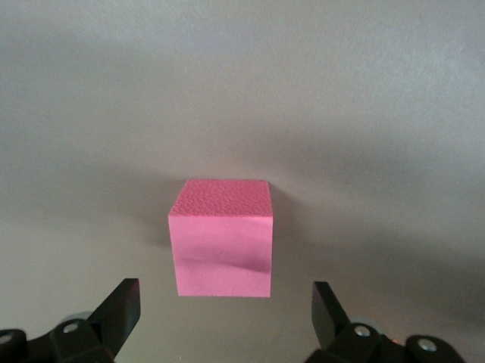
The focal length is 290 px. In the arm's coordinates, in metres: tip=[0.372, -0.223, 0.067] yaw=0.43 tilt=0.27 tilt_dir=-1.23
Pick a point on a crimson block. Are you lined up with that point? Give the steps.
Crimson block: at (221, 238)
Going straight down, the gripper lands at: (228, 275)
Offset right in the picture ≈ -0.003 m
Offset up in the picture ≈ 0.027 m
Picture right, in the arm's axes = (cos(yaw), sin(yaw)) = (cos(0.43), sin(0.43)) = (0.909, 0.417)
Picture up, in the arm's axes = (-sin(yaw), cos(yaw)) = (-0.417, 0.909)
Move = offset right * picture right + offset up * picture up = -0.003 * (0.909, 0.417) + 0.027 * (-0.417, 0.909) = (-0.014, 0.023) m
New position = tip + move = (0.372, -0.223) + (-0.014, 0.023) = (0.358, -0.200) m
Distance to move = sqrt((-0.014)^2 + 0.023^2) = 0.027 m
Lined up (within 0.02 m)? 0.027 >= 0.02, so no
